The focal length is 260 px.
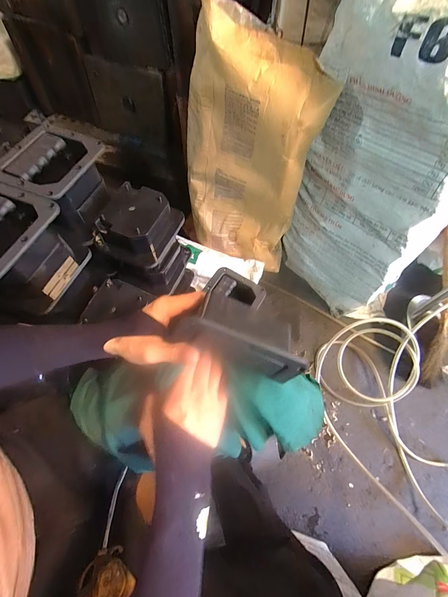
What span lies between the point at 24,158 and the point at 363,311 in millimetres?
1012

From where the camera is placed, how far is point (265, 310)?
96.4cm

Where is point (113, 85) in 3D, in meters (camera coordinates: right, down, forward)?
(-0.436, -0.843, 1.033)

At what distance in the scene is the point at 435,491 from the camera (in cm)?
71.2

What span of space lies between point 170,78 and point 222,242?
76.4 centimetres

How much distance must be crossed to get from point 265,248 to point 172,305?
2.188ft

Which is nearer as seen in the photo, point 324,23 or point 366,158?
point 366,158

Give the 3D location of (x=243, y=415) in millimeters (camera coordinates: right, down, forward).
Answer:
(28, 159, 356)

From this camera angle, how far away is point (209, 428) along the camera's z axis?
30.2cm

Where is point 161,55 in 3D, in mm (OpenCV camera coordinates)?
(-242, -951, 1016)

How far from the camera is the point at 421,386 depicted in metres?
0.83

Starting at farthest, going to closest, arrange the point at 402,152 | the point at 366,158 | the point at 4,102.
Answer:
the point at 4,102, the point at 366,158, the point at 402,152

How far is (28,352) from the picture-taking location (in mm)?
331

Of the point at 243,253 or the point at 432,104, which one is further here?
the point at 243,253

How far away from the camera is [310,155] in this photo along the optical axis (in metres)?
0.67

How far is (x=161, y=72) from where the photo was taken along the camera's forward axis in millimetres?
1045

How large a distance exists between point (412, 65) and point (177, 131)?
899mm

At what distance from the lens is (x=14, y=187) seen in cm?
41.6

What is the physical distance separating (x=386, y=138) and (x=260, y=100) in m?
0.26

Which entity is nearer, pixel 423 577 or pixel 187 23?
pixel 423 577

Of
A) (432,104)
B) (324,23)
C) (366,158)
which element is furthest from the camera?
(324,23)

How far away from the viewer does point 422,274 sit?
2.878 ft

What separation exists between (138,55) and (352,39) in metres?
0.99
